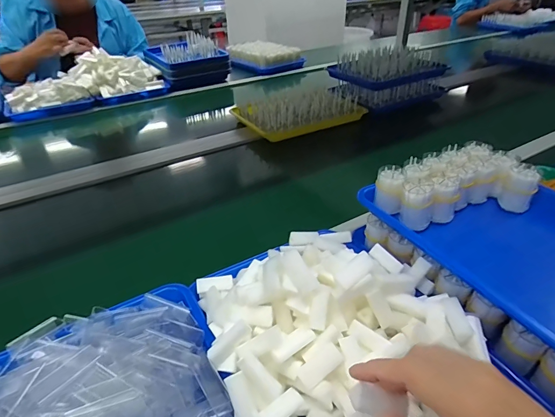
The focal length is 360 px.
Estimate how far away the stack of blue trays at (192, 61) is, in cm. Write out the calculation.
Endpoints: (145, 61), (230, 61)
Actual span ≈ 31.9 cm
Span in pixels = 230 - 145 = 85 px
Distance = focal length · actual span / span in pixels = 360 · 31.9 / 85 = 135.1 cm
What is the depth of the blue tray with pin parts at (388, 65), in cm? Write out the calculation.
Endpoints: (329, 76), (430, 58)
Actual span ≈ 30.2 cm
Span in pixels = √((430 - 329)² + (76 - 58)²) = 103 px
Distance = focal length · actual span / span in pixels = 360 · 30.2 / 103 = 105.6 cm
